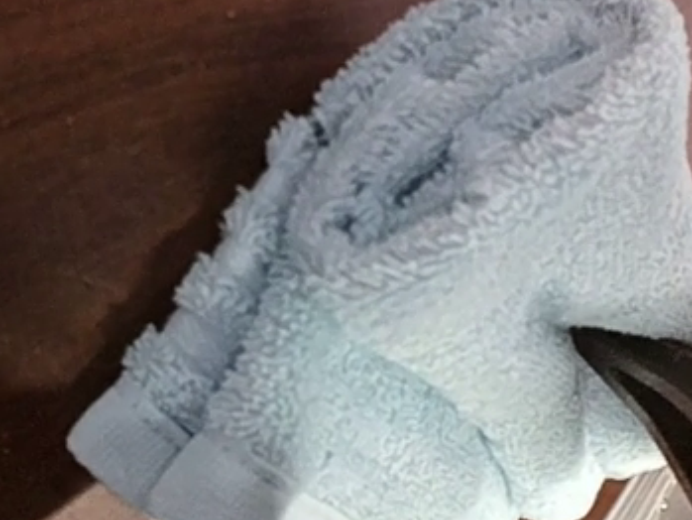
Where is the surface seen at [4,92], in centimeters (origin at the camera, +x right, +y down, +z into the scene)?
(-4.7, -2.3, 8.2)

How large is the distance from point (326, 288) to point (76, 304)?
0.038m

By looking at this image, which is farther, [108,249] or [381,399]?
[381,399]

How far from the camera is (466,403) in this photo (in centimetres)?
13.8

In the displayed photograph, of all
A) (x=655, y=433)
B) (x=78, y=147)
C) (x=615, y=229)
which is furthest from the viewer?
(x=655, y=433)

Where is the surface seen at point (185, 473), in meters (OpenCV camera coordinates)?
(-0.024, 0.033, 0.096)

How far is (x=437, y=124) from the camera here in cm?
10.1

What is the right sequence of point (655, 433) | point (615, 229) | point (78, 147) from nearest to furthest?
point (78, 147), point (615, 229), point (655, 433)

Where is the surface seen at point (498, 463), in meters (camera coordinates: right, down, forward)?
(0.039, 0.052, 0.164)

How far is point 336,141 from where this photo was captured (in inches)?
4.22

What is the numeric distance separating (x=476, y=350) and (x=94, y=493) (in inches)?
2.88

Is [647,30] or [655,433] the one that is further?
[655,433]

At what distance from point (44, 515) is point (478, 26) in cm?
10.9

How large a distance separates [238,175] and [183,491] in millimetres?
54

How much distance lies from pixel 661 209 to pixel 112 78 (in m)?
0.098

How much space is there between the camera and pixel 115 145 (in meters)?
0.097

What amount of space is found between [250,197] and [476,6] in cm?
5.1

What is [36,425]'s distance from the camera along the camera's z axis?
9.5cm

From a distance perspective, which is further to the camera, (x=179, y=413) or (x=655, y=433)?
(x=655, y=433)

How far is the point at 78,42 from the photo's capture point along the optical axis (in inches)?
3.47

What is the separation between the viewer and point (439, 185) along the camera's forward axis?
0.099 metres

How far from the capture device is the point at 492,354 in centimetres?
12.8

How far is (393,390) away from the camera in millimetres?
128
